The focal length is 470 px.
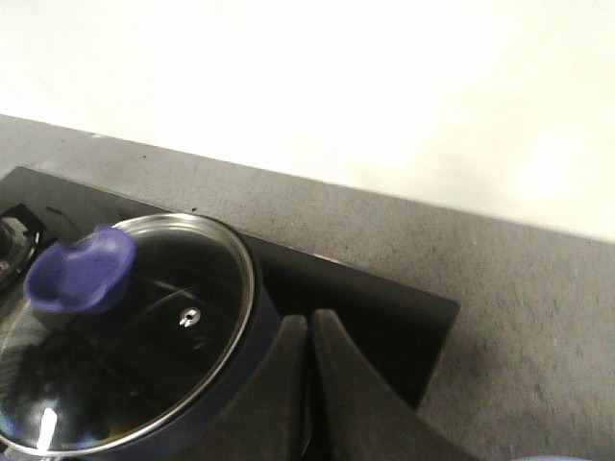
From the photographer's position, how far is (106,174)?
26.90 inches

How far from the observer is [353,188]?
540 millimetres

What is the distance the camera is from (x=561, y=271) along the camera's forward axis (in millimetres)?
404

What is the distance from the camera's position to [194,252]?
0.324 meters

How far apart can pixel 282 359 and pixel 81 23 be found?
0.614 meters

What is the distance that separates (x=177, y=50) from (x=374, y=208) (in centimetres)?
27.8

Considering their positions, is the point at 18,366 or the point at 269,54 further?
the point at 269,54

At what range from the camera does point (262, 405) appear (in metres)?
0.074

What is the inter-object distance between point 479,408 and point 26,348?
0.303m

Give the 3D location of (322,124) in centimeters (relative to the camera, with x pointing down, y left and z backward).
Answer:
(-10.1, -1.2, -49.3)

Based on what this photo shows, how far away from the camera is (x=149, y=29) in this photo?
0.519 m

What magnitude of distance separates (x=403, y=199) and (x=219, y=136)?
0.824 feet

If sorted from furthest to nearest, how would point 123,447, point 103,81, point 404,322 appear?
point 103,81 → point 404,322 → point 123,447

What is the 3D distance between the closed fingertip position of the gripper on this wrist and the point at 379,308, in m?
0.308

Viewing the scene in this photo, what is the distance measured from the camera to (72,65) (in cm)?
65.2

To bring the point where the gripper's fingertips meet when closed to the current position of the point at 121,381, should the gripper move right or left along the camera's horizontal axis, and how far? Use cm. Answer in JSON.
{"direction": "left", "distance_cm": 10.1}

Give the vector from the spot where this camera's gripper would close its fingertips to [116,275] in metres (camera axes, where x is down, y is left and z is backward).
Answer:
(-0.002, 0.105, -0.137)

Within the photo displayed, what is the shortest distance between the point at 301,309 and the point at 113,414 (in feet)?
0.708

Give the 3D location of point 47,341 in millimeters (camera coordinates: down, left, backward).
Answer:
(71, 155, -279)

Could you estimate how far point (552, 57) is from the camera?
1.097ft

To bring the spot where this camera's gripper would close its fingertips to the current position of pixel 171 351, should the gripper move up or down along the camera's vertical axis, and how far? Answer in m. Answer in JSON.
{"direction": "down", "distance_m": 0.040}

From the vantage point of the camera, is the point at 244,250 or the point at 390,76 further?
the point at 390,76

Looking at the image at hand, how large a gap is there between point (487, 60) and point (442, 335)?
21.8 centimetres

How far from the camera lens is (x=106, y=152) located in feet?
2.387

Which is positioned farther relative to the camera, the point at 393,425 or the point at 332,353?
the point at 332,353

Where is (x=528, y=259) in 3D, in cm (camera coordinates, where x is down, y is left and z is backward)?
(3.5, -19.3, -41.9)

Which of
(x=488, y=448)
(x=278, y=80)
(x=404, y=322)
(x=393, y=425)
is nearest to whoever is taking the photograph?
(x=393, y=425)
